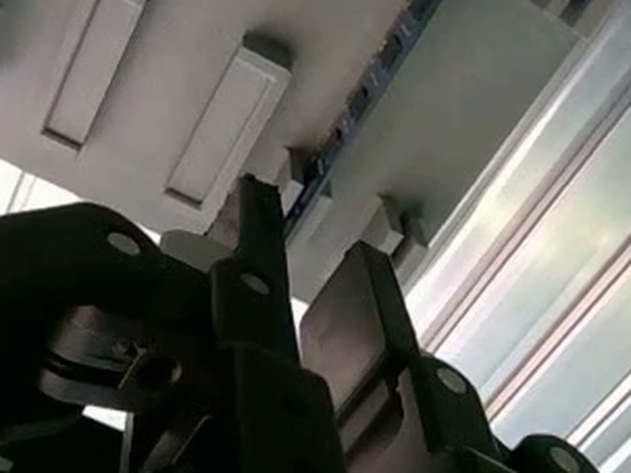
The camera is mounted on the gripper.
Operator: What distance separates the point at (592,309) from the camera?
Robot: 314 millimeters
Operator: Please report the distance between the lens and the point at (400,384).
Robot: 129 millimeters
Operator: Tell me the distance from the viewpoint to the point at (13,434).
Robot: 101 millimeters
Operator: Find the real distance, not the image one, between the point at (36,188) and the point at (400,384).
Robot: 193 millimeters
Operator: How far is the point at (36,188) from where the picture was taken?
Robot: 283 millimeters
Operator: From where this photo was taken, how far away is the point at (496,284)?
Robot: 308 millimeters
